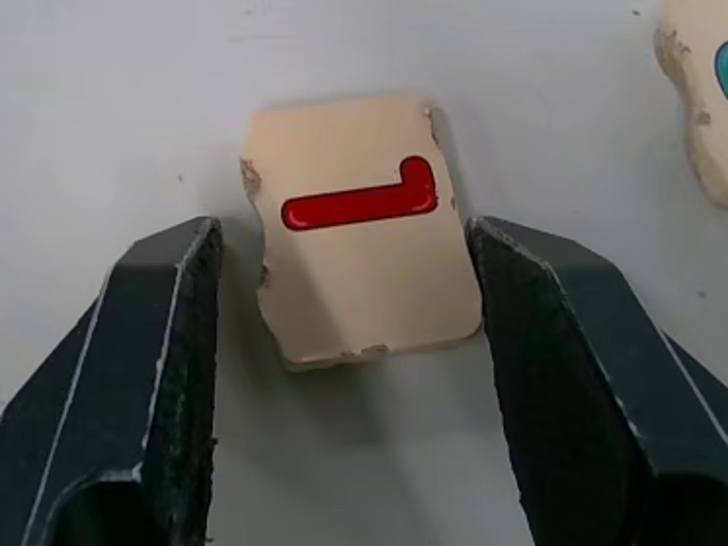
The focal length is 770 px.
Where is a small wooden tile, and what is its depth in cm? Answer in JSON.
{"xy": [369, 273], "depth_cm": 9.9}
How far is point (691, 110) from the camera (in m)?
0.11
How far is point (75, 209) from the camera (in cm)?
10.3
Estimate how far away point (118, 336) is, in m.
0.07
